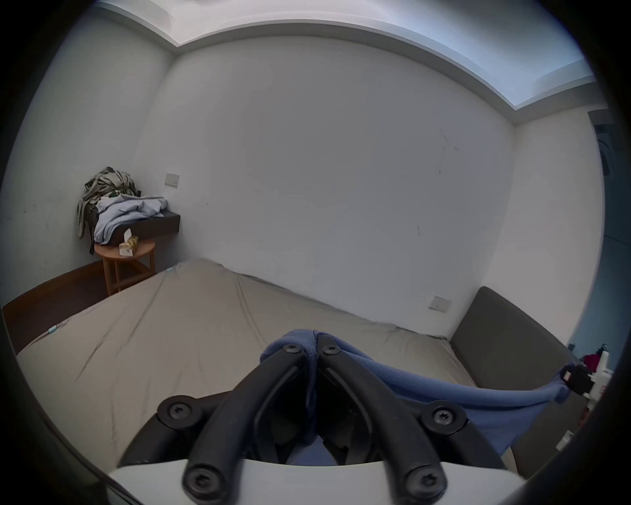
From the camera, how far is pixel column 282, row 211, in centimeters? A rough figure will do.
Answer:
About 109 cm.
Is pixel column 393, row 135 located more distant from the camera compared to pixel column 229, row 213?
Answer:
no
does the camera sit more than 180 cm from pixel column 214, row 173
Answer:
no
Depth to pixel column 244, row 251, please. Report lengths in centimeters. A rough figure will do.
Answer:
It's about 118 cm away.
What depth would a depth sensor at the camera report for pixel column 387, row 246, in centimeters? A rough figure will do.
Answer:
Around 106 cm.
Compute the depth of pixel column 285, row 196 in camera coordinates. Report lengths in centimeters. A rough figure will do.
Answer:
It's roughly 107 cm from the lens.
How far would I have to move to get from pixel column 282, row 211 to pixel column 244, row 251 in a straight line, in centimeters? A rough figure will do.
Answer:
It comes to 37 cm.
